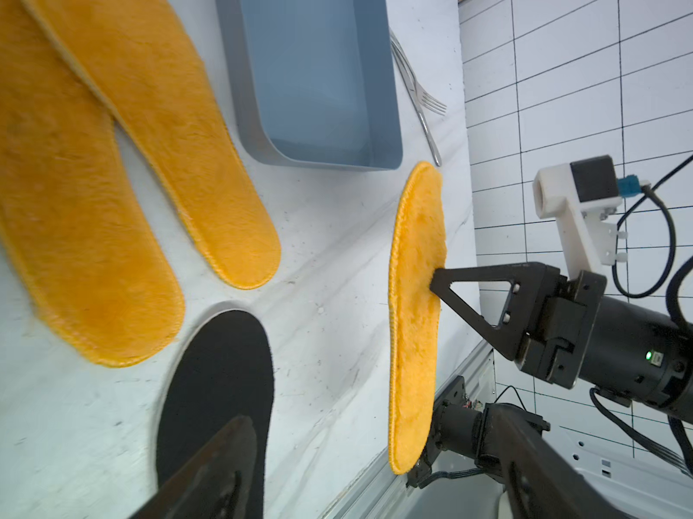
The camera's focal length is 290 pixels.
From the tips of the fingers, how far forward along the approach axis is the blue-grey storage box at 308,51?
Approximately 27.9 centimetres.
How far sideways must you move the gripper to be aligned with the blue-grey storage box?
Left: 5.5 centimetres.
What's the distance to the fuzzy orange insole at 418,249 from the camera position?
Approximately 21.0 centimetres.
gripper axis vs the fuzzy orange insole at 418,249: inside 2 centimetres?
No.
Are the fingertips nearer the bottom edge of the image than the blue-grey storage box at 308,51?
Yes.
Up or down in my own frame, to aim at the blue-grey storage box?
Up.
